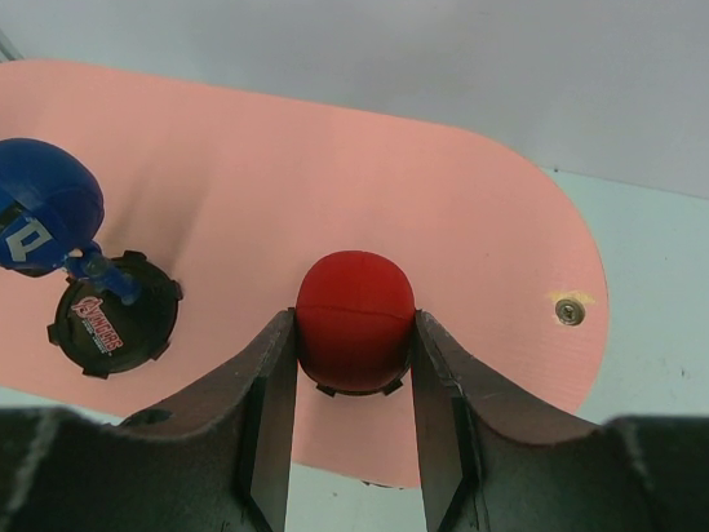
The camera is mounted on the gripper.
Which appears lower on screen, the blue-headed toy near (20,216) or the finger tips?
the finger tips
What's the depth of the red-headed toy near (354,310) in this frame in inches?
5.4 inches
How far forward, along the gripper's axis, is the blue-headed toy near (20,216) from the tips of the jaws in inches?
1.0 inches
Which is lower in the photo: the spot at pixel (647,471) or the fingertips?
the spot at pixel (647,471)
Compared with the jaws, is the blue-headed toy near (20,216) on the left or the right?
left
